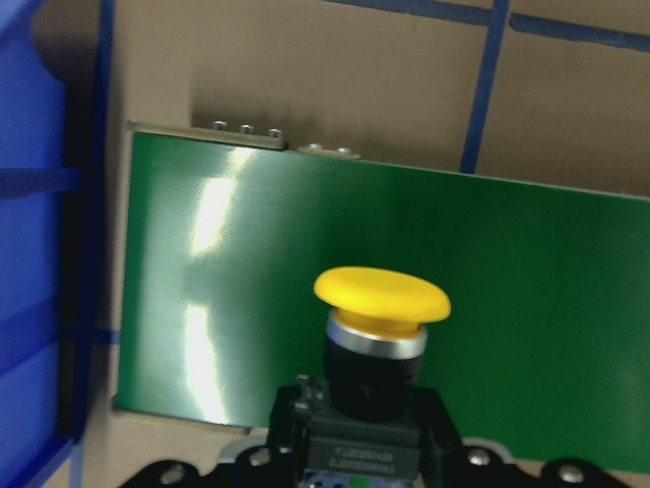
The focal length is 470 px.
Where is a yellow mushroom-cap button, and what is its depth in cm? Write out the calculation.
Pixel: (380, 302)
Edges: (314, 289), (448, 316)
Apparent size = sqrt((448 - 314)^2 + (316 - 289)^2) = 137 px
Real size: about 4.2 cm
Depth = focal length * real size / apparent size = 470 * 4.2 / 137 = 14.4 cm
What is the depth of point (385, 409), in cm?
13.5
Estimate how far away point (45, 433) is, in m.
0.321
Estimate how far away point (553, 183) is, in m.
0.305
